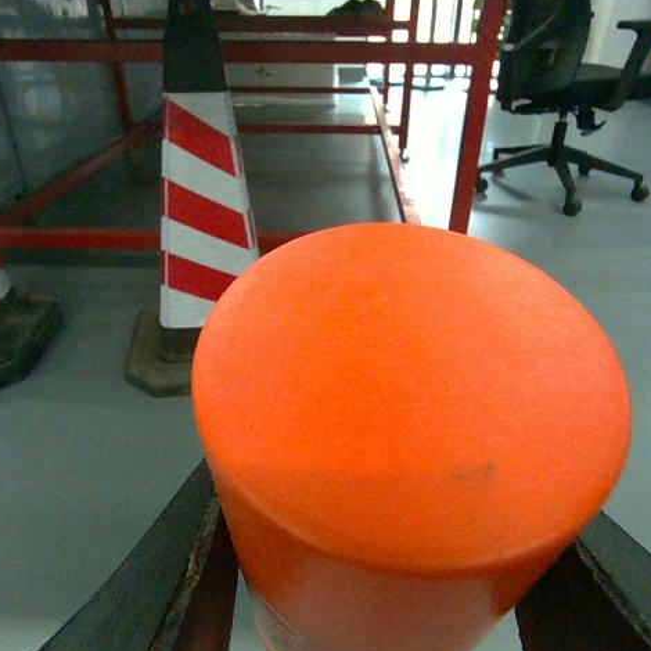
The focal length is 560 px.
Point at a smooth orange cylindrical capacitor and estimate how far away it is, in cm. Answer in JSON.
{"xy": [410, 424], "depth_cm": 6.0}
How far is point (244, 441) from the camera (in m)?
0.060
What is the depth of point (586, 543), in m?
0.072
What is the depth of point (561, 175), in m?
2.034
